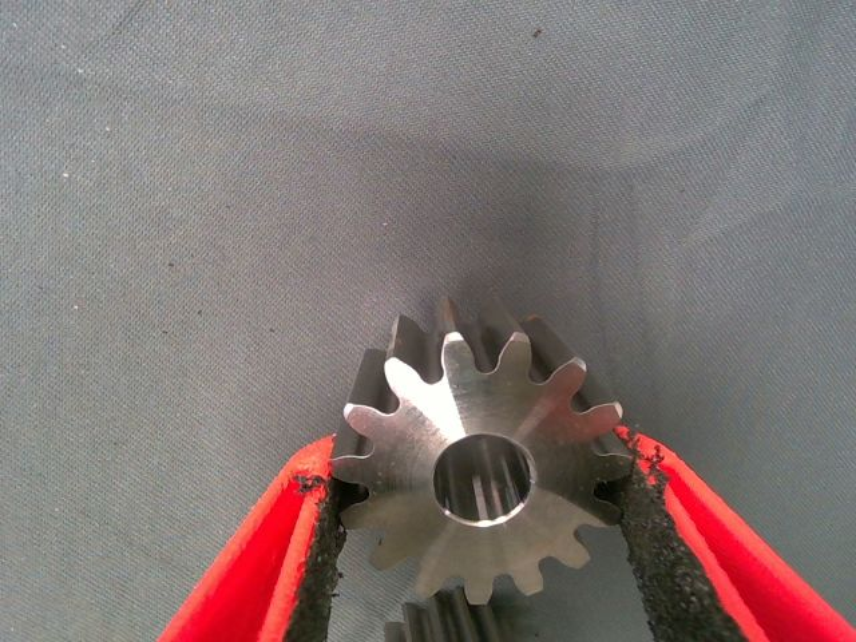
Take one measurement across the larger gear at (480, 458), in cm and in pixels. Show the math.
True size ≈ 4.3 cm
Edge pixels: (455, 576), (512, 319)
Size in pixels = √((512 - 455)² + (576 - 319)²) = 263 px
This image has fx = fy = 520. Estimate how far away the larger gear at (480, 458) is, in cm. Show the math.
Distance from the camera = focal length · true size / size in pixels = 520 · 4.3 / 263 = 8.5 cm
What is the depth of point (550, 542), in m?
0.08
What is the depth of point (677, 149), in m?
0.13
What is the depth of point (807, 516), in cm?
17.2
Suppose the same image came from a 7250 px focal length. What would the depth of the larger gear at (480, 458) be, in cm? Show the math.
Distance from the camera = focal length · true size / size in pixels = 7250 · 4.3 / 263 = 118.5 cm
